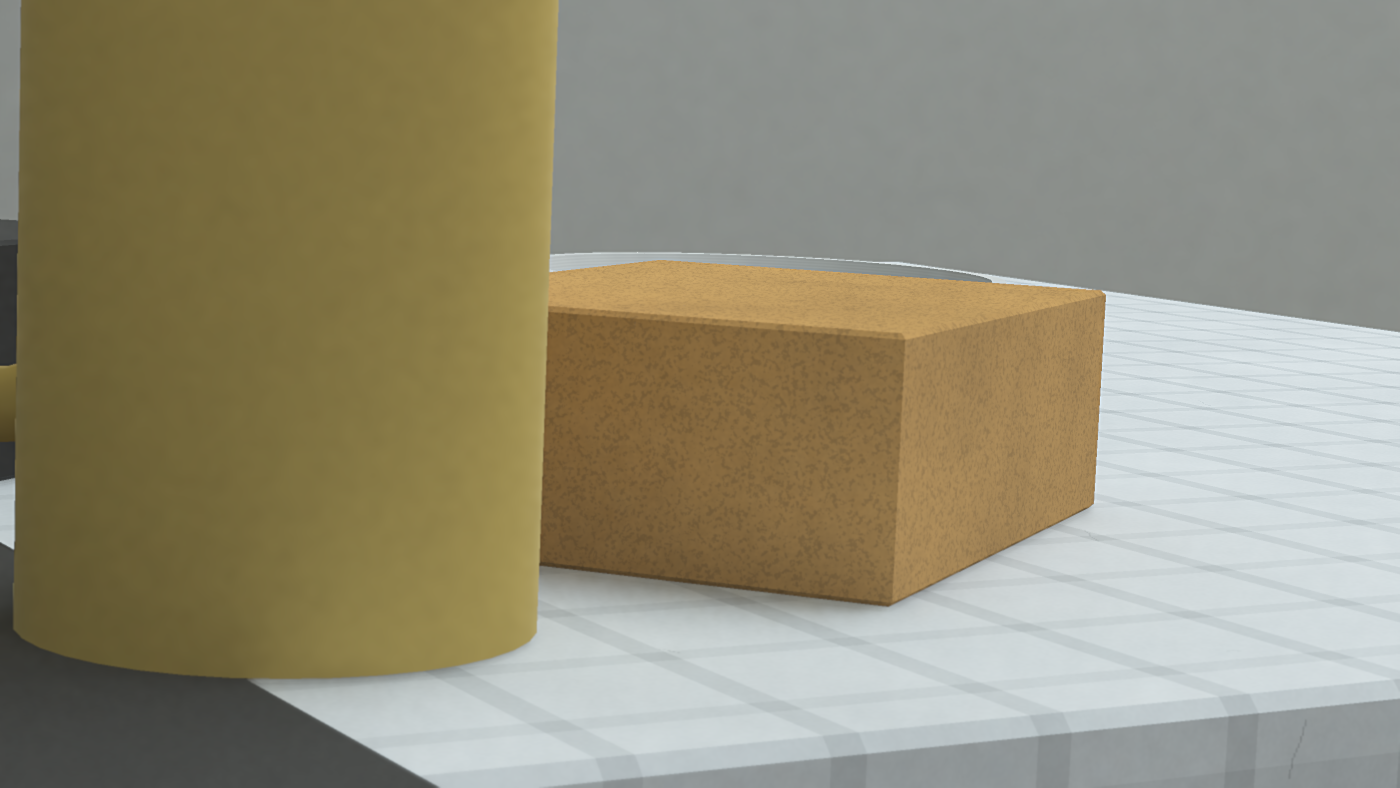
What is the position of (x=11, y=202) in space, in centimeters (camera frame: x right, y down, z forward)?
(-90.5, -25.2, 359.7)

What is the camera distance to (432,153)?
0.322 meters

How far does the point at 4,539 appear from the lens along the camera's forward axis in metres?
0.408

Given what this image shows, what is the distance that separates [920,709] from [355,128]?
0.094 meters

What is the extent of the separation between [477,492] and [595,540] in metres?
0.068

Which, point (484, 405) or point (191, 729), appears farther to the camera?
point (484, 405)

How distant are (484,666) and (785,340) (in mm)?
75

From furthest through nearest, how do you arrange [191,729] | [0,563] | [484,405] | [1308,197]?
1. [1308,197]
2. [0,563]
3. [484,405]
4. [191,729]

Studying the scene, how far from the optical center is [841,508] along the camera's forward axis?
0.384 meters

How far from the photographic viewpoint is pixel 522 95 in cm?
33.3

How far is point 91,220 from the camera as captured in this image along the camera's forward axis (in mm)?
321

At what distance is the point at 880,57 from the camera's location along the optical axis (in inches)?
140.81

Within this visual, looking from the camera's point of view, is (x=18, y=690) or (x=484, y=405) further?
(x=484, y=405)

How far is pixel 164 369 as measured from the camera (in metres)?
0.319

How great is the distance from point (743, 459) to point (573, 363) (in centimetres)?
3.0

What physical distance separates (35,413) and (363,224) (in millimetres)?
49

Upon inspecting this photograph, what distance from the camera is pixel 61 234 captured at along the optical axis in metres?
0.325

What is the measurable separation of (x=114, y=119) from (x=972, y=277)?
0.985ft

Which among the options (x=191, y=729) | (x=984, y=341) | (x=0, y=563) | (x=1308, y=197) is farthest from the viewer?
(x=1308, y=197)

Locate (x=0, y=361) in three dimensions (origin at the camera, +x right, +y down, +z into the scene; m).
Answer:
(-0.117, -0.005, 0.457)

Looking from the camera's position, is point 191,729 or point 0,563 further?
point 0,563

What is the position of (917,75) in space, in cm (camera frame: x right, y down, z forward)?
(28.5, -41.7, 357.9)

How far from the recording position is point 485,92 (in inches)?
12.84
